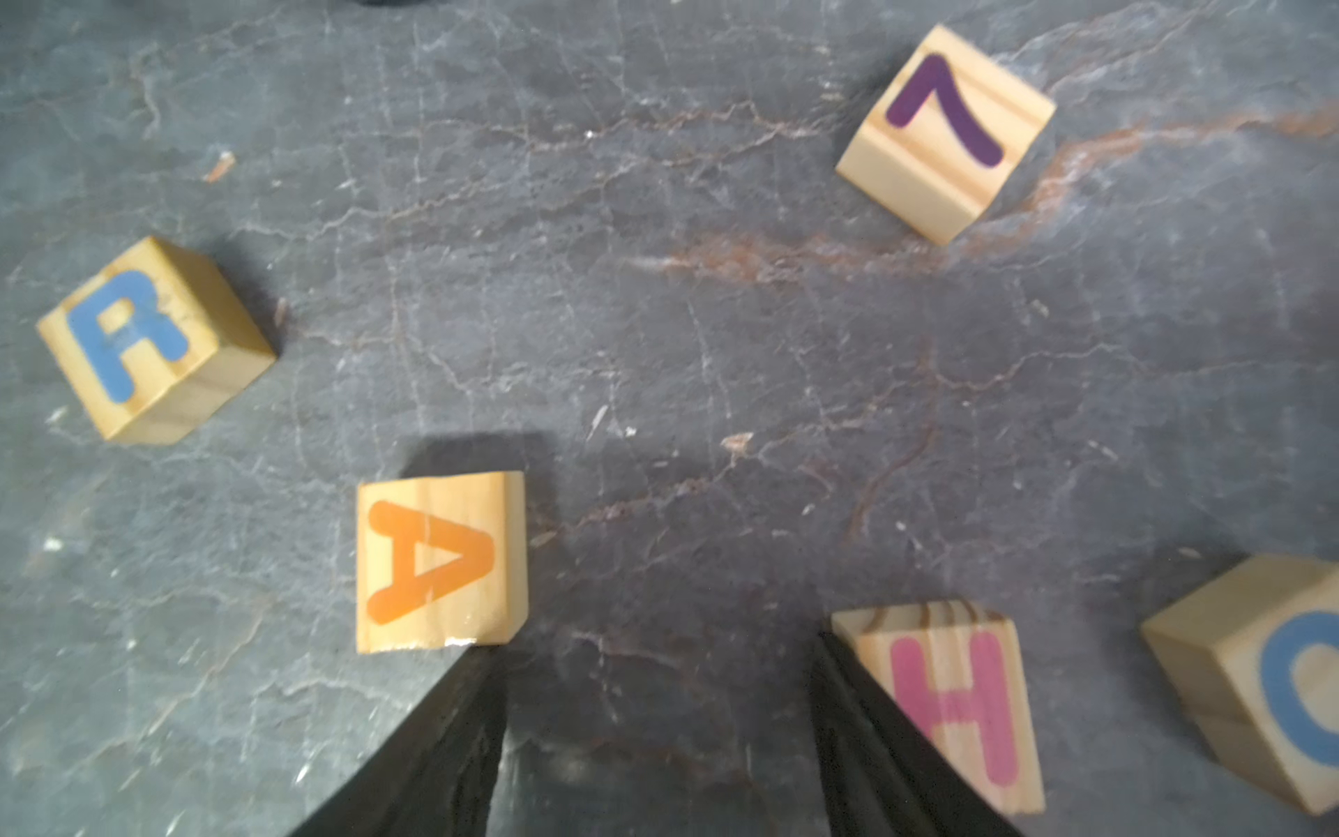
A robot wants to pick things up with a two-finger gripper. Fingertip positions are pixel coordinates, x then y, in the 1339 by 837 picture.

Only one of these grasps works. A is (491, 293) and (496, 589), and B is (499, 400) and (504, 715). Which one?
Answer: B

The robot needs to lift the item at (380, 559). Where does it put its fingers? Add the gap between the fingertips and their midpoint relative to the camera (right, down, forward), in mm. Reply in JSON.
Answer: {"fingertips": [[338, 559], [577, 548]], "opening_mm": 53, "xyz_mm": [-44, 30, 101]}

